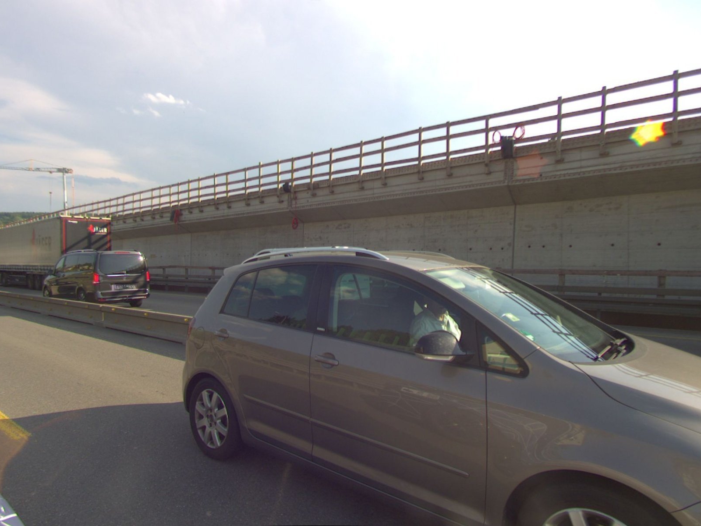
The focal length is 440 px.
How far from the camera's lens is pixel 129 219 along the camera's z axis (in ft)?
100

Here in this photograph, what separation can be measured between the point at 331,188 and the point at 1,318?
12.6 m

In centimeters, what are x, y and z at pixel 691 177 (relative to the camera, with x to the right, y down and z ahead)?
(898, -219, 1224)

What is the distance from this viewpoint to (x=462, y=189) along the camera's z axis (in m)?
15.4

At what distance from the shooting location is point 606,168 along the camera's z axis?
507 inches

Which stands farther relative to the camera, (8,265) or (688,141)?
(8,265)

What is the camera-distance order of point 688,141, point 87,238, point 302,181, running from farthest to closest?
point 87,238
point 302,181
point 688,141

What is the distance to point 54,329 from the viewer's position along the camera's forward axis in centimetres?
980

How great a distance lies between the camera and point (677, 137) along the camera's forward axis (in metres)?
11.9

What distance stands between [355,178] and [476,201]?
5.08 meters

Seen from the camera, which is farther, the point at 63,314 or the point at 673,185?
the point at 673,185

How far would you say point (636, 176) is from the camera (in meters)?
12.7

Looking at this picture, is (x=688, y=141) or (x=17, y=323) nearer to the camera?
(x=17, y=323)

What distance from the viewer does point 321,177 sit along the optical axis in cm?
1915

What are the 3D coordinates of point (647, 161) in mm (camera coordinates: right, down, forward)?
(7907, -2646, 12295)

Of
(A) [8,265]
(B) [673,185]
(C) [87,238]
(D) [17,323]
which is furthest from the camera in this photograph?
(A) [8,265]

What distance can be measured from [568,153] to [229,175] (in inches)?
642

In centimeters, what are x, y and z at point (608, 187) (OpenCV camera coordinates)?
(752, -214, 1337)

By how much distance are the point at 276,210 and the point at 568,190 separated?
12560 mm

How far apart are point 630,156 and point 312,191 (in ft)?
38.6

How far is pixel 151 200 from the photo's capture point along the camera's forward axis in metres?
28.4

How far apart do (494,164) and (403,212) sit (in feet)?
13.6

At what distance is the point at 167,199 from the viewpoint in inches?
1059
